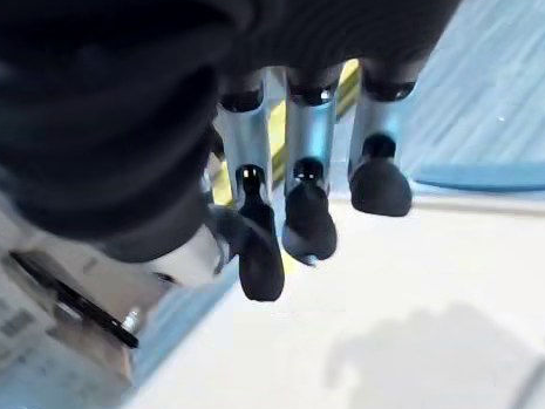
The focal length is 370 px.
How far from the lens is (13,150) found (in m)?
0.074

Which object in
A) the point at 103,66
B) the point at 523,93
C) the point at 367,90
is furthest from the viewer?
the point at 523,93

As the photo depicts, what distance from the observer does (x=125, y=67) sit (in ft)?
0.202

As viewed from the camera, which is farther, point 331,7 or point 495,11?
point 495,11

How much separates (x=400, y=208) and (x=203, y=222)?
6.6 centimetres

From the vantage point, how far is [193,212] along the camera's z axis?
10.9 centimetres

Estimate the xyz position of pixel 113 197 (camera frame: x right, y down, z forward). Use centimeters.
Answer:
(-3.7, -0.2, 8.4)

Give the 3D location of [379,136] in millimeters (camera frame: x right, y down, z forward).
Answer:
(35, -22, 124)

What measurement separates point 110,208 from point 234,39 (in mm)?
47

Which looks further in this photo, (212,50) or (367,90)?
(367,90)

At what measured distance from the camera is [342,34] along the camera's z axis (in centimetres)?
9.2

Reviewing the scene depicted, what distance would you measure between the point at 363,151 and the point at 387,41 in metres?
0.039

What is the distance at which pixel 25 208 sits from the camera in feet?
0.279

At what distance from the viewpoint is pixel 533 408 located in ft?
0.582

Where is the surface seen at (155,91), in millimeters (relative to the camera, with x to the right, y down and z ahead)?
(-23, -22, 74)

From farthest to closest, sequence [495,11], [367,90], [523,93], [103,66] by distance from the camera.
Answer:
[495,11] → [523,93] → [367,90] → [103,66]

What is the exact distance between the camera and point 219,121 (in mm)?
125

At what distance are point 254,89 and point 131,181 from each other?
5.2 centimetres

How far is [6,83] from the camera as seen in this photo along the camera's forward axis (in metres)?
0.065

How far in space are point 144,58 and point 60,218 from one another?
0.048m

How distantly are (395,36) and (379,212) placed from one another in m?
0.053

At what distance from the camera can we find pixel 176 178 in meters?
0.092

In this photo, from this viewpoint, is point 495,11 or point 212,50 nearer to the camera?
point 212,50
